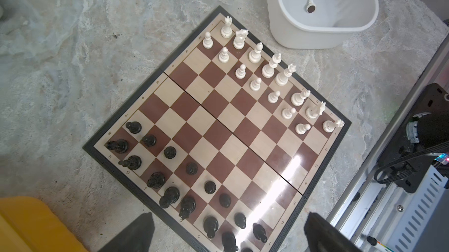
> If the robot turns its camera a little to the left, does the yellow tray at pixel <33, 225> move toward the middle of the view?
yes
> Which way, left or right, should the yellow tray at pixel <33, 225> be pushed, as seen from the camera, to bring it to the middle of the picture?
right
